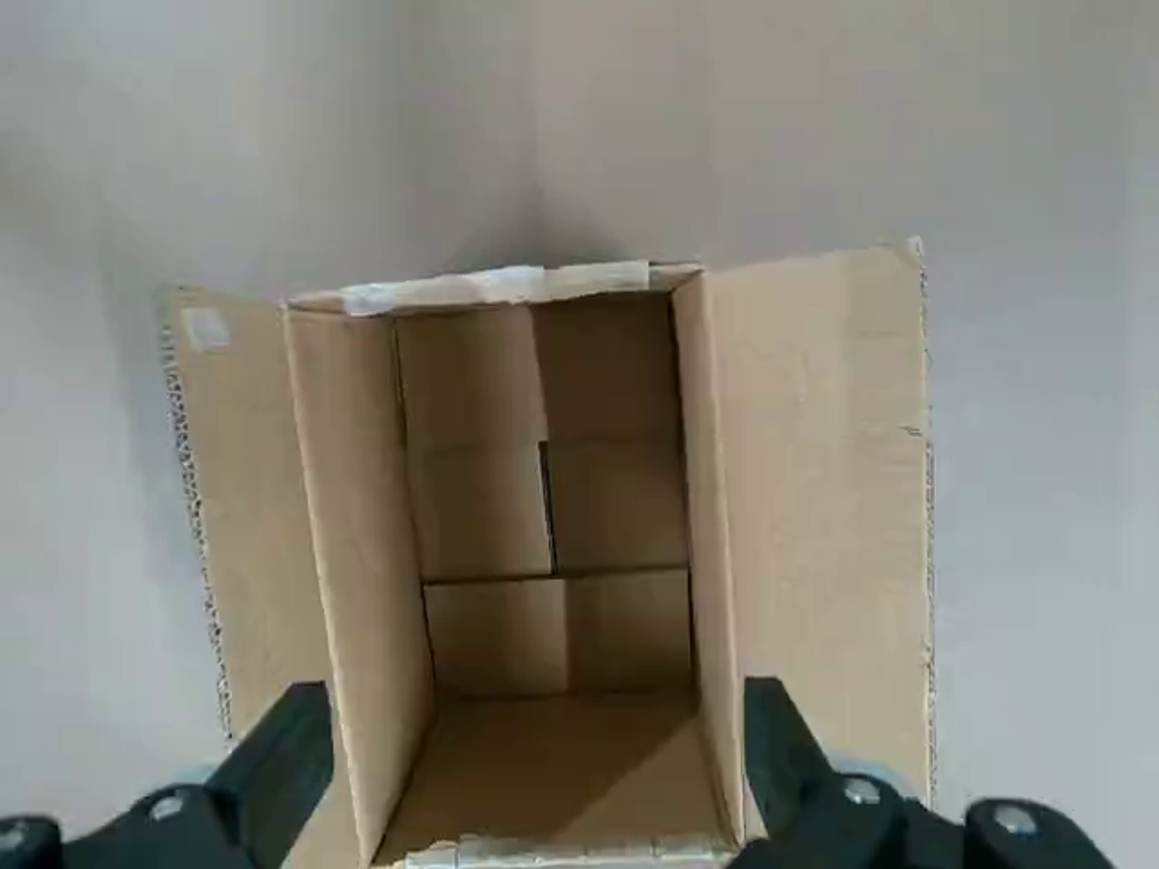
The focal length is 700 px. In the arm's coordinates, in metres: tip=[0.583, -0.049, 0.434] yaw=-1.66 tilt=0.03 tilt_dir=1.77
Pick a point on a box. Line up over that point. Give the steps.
Box: at (346, 545)
Going straight down, the gripper lands at: (590, 439)
Gap right in the picture ≈ -0.147 m
Gap up in the picture ≈ -0.045 m
Picture right, in the arm's axes = (cos(yaw), sin(yaw)) = (cos(-1.66), sin(-1.66)) = (-0.089, -0.996)
Picture up, in the arm's axes = (-sin(yaw), cos(yaw)) = (0.996, -0.089)
Move = gap right × picture right + gap up × picture up = -0.147 × (-0.089, -0.996) + (-0.045) × (0.996, -0.089) = (-0.032, 0.150) m
Target = tip + move = (0.583, -0.049) + (-0.032, 0.150) = (0.551, 0.101) m
Distance to move = √((-0.032)² + 0.150²) = 0.153 m
Lined up already (within 0.02 m)? 0.153 ≥ 0.02, so no
